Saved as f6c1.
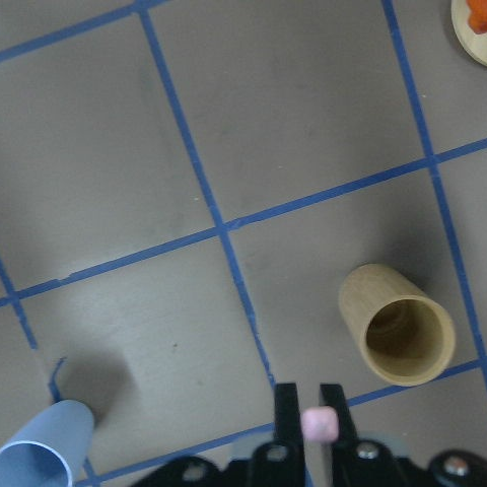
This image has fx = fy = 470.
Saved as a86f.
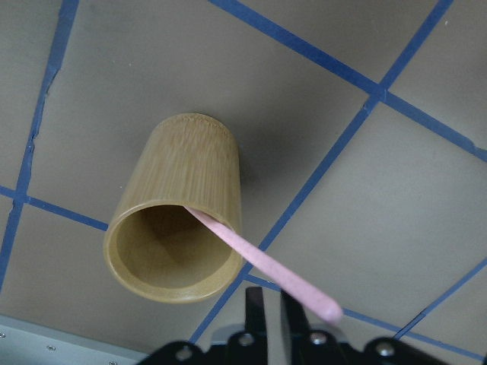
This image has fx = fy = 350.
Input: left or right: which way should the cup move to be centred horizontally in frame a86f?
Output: Right.
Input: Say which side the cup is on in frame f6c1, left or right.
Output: Right.
